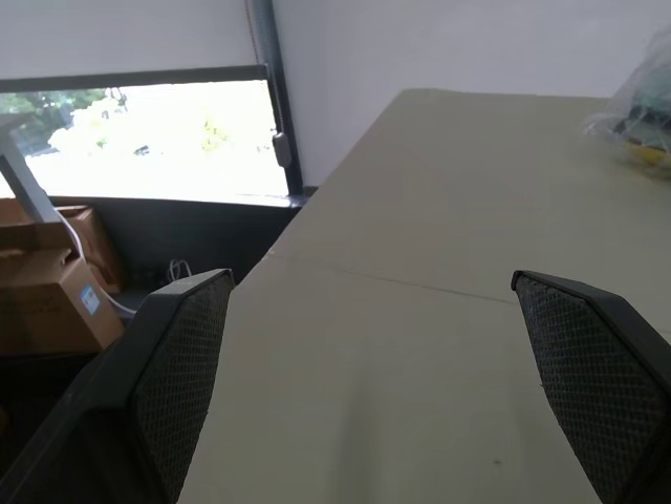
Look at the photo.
- Which is closer: point (577, 308), point (381, 459)? Answer in a sentence.
- Point (577, 308) is nearer the lens.
- How far does the camera sit from point (151, 373)? Answer in a sentence.
- The depth is 2.4 in.
- Do you think point (362, 316) or point (449, 48) is closer to the camera? Tell me briefly.
- Point (362, 316), it seems.
- How far off is point (351, 28) from whoever took this picture? Tell me briefly.
- Approximately 33.0 in.
- please estimate depth for point (311, 224)
Answer in a sentence.
- Point (311, 224) sits about 14.0 in away.
